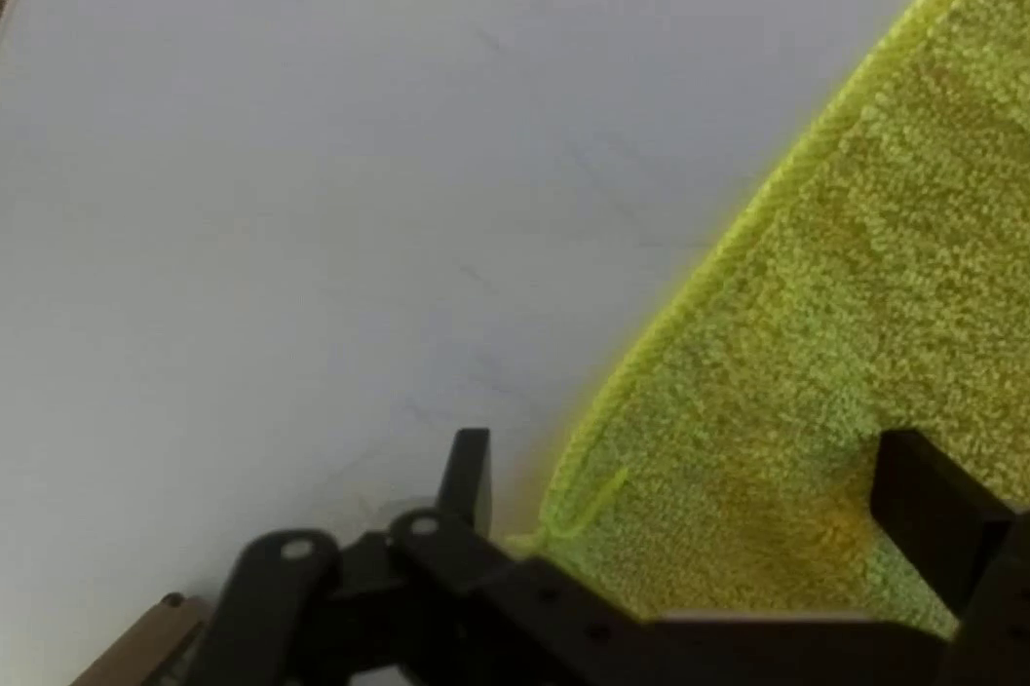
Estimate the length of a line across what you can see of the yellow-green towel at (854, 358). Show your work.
Real span ≈ 12.0 cm
Edge pixels: (854, 76), (854, 607)
Span in pixels = 607 − 76 = 531 px
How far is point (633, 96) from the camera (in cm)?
14.6
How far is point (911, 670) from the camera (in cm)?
8.7
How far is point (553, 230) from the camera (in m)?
0.16
